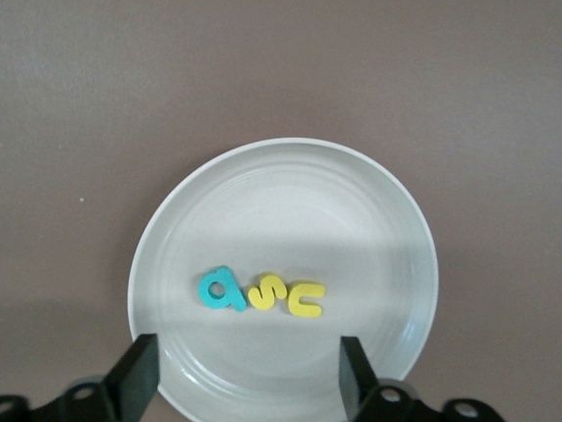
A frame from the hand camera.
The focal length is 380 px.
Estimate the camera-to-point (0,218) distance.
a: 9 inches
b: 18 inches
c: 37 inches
a
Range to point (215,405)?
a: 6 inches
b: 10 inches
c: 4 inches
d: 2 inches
b
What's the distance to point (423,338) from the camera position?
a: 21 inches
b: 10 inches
b
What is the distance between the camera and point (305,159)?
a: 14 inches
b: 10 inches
b
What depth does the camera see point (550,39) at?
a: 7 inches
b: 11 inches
b
